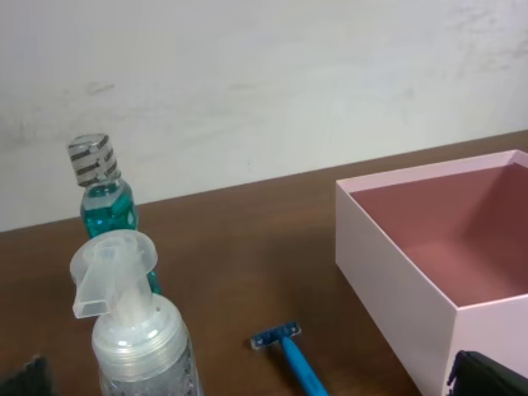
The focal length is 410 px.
- finger-to-blue razor gap: 24.9 cm
- the green mouthwash bottle forward separation from the jaw tips along the tool axis: 20.9 cm
- required lateral move for the green mouthwash bottle: left
